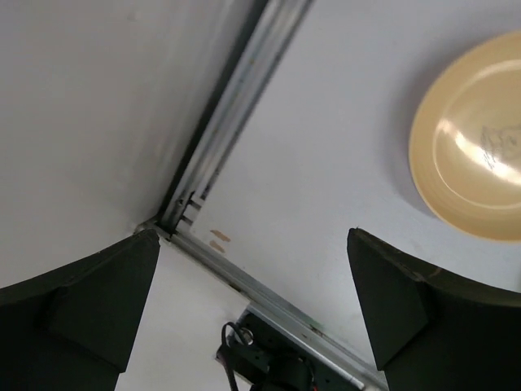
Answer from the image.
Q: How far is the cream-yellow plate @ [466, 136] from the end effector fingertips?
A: 28.9 centimeters.
